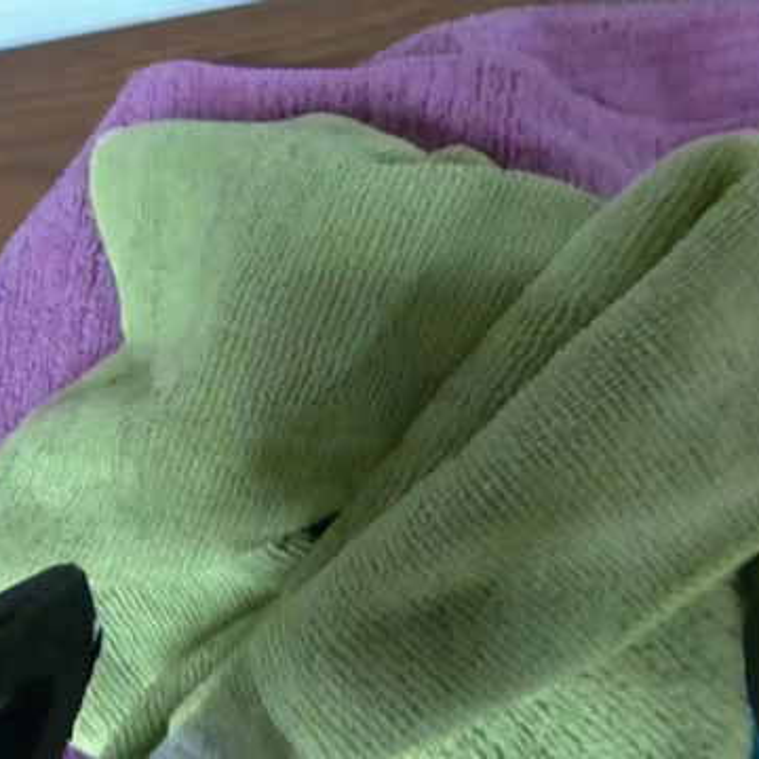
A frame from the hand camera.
the cloth at (357, 378) fingertip range (cm)	5.5
